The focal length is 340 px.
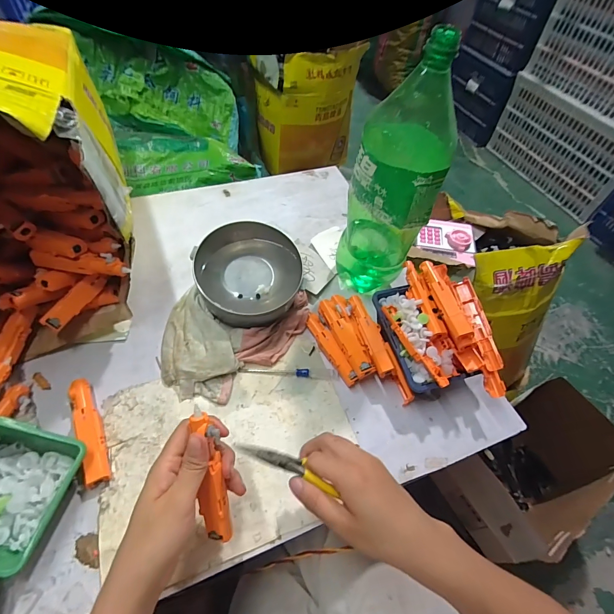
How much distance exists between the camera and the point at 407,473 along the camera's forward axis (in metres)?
0.390

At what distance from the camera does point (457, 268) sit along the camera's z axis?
54.7cm

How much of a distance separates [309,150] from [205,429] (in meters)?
1.016

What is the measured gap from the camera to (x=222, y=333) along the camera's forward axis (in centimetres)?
44.5

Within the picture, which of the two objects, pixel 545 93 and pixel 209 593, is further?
pixel 545 93

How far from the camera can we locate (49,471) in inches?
13.41

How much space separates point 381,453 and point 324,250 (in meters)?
0.330

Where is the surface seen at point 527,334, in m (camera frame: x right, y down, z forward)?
(0.394, 0.049, 0.611)

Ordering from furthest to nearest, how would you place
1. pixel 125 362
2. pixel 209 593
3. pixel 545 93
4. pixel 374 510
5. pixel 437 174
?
1. pixel 545 93
2. pixel 209 593
3. pixel 125 362
4. pixel 437 174
5. pixel 374 510

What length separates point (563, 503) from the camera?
0.882 meters

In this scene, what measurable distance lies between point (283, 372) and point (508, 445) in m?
0.944

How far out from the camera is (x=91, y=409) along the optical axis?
385 mm

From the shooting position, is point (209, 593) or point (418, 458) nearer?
point (418, 458)

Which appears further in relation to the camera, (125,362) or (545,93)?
(545,93)

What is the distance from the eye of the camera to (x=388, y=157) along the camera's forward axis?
36.1cm

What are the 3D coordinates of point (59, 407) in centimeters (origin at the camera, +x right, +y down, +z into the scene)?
(-28.7, 11.7, 39.5)

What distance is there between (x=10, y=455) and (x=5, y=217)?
25.3 centimetres

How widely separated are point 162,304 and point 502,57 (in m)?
1.927

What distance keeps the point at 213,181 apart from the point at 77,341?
1.309ft

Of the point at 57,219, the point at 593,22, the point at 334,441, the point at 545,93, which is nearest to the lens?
the point at 334,441

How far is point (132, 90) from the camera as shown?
2.623 ft

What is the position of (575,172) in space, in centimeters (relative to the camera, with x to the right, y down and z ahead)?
(115.8, -57.7, 146.9)

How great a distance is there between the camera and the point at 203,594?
2.273 feet
